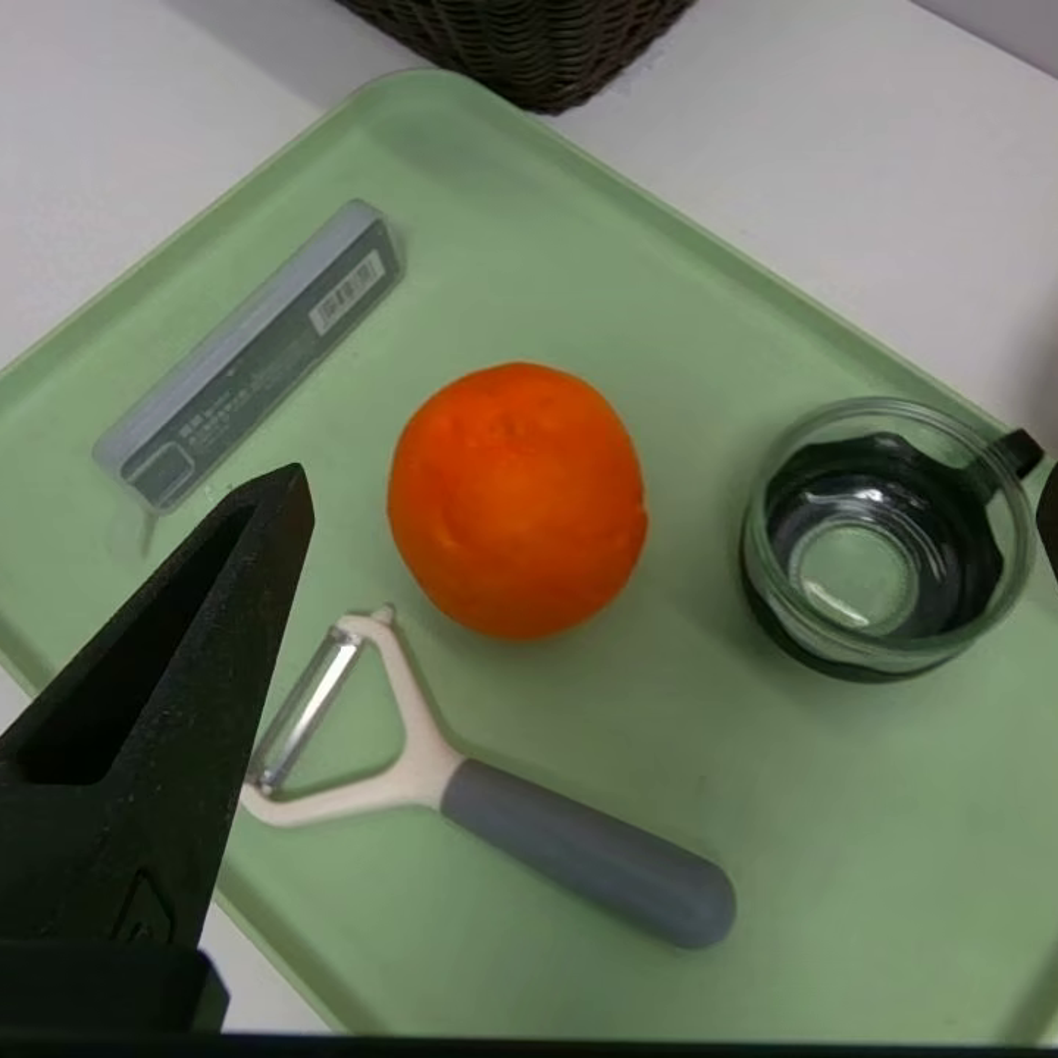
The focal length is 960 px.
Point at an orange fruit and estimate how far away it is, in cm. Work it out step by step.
Position in the image: (513, 490)
Endpoints: (467, 377), (567, 626)
Apparent size = √((567 − 467)² + (626 − 377)²) = 268 px
True size ≈ 7.3 cm
Depth = focal length × true size / apparent size = 960 × 7.3 / 268 = 26.1 cm
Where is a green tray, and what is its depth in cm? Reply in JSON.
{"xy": [911, 813], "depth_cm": 27.5}
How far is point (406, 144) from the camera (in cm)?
38.5
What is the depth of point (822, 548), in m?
0.31
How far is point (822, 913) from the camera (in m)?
0.27
